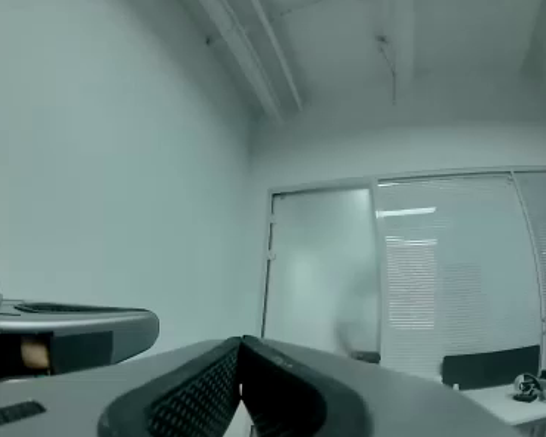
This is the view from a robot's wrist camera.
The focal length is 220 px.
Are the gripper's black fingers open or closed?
The gripper looks closed, with its fingertips meeting.
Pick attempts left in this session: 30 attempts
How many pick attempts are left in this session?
There are 30 attempts left.
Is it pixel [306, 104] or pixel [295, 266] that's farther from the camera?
The farther one is pixel [306, 104].
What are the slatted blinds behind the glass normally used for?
They are used to block light and give privacy.
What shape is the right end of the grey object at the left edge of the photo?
Its right end is rounded.
